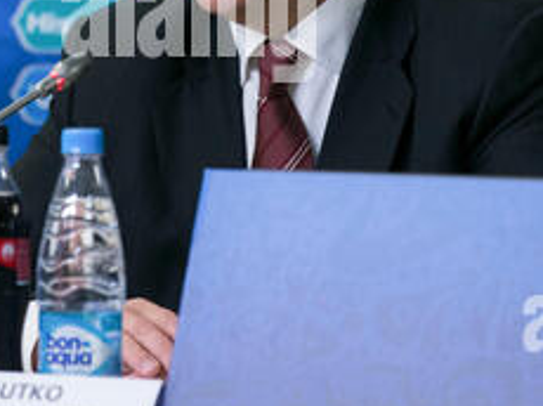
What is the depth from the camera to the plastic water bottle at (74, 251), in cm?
366.4
